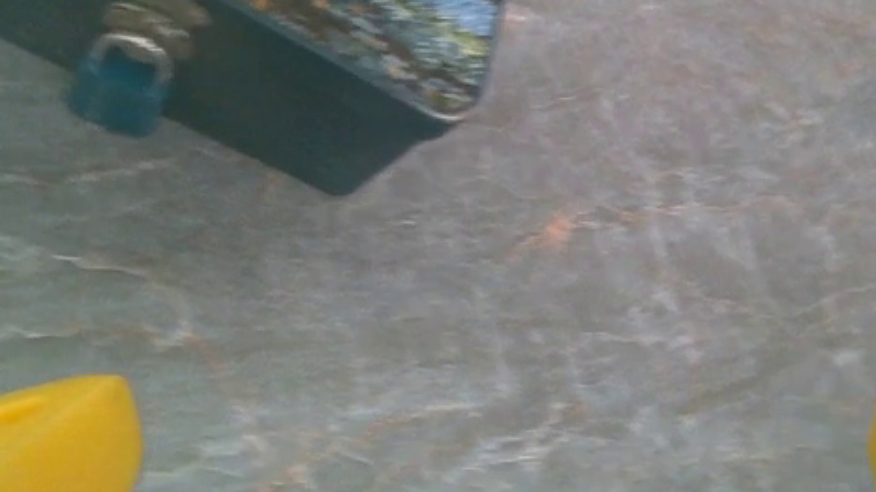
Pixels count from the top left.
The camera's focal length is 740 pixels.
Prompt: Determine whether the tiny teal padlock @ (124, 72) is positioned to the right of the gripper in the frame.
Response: no

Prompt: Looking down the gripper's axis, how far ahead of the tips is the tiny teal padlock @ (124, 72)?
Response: 12.3 cm

